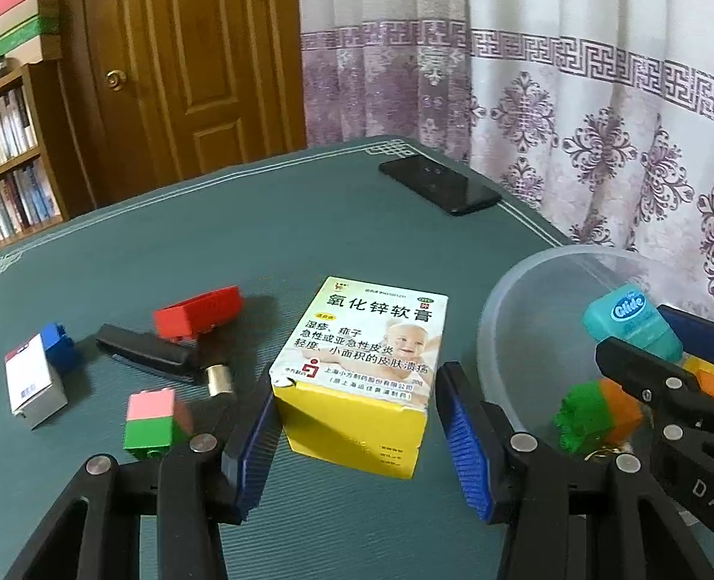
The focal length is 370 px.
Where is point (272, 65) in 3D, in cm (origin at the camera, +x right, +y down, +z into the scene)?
(-29.2, -76.5, 107.7)

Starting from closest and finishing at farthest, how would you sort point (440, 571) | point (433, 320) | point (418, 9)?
point (433, 320) < point (440, 571) < point (418, 9)

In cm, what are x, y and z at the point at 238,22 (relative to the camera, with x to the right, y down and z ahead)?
(-39.5, -88.1, 94.4)

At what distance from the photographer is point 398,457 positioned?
0.342 ft

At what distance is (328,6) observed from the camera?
2.038ft

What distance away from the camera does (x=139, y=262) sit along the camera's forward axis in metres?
0.354

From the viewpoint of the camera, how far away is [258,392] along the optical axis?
10.1 centimetres

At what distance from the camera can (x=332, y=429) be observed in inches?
4.04

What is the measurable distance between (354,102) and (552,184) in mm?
422

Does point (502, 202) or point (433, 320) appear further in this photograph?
point (502, 202)

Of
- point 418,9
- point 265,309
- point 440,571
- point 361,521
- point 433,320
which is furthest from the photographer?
point 418,9

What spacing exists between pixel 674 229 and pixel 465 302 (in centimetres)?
30.7

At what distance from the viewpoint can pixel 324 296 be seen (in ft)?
0.400

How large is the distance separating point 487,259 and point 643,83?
1.172 feet

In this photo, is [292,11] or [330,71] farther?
[292,11]

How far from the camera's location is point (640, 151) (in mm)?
375

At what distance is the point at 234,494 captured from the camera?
0.068 metres

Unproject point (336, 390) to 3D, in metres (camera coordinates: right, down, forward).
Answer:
(-0.005, 0.026, 0.094)

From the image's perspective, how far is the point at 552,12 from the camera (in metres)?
0.389

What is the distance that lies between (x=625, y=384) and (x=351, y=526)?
14.4cm

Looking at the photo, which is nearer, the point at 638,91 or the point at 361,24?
the point at 638,91

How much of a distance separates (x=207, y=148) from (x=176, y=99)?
0.213 metres

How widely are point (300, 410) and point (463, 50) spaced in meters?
0.589
